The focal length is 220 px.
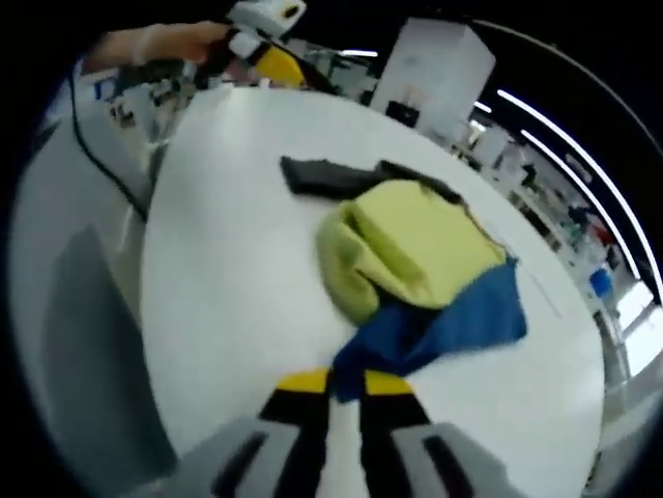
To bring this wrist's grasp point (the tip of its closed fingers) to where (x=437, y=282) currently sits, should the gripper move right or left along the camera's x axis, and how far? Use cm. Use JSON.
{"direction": "right", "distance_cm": 6.4}

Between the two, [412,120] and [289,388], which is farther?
[412,120]

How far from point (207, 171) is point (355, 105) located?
55.53 inches

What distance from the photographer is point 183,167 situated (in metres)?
0.22

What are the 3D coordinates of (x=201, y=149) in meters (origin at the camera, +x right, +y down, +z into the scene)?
(-0.229, -0.193, 0.262)

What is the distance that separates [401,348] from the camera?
124mm

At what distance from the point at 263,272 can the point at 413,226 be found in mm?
137

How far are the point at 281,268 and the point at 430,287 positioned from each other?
115 mm

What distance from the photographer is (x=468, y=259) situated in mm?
245

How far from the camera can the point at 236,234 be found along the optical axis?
17.4 centimetres

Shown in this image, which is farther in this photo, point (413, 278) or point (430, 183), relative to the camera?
point (430, 183)

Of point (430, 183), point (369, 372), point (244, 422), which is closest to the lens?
point (244, 422)

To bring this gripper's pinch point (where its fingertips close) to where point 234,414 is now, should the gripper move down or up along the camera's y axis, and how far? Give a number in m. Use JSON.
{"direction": "down", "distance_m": 0.027}

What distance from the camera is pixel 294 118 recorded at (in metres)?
0.49

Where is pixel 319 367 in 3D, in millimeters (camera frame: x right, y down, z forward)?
(-14, 63, 126)

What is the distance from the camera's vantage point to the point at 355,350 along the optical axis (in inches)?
4.58

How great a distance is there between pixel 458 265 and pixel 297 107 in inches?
30.86

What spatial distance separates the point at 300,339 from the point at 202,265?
96mm

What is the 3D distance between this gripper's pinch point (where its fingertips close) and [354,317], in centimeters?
3.2

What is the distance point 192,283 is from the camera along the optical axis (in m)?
0.13

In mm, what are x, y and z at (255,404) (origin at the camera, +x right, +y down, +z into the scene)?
(-49, 78, 99)

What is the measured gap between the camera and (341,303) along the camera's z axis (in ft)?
0.52

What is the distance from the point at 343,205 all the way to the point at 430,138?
2.96 m

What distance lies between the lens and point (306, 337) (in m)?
0.14

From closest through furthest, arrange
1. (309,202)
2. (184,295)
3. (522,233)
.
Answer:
1. (184,295)
2. (309,202)
3. (522,233)

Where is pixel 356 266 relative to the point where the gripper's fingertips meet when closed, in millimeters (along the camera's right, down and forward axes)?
(-1, -56, 18)

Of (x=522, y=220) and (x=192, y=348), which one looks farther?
(x=522, y=220)
